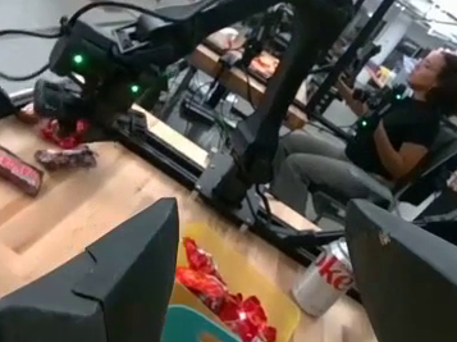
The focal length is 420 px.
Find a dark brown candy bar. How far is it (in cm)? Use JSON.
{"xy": [56, 159], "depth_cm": 60.6}
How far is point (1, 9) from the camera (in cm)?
315.8
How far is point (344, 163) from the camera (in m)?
2.210
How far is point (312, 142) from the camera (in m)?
2.344
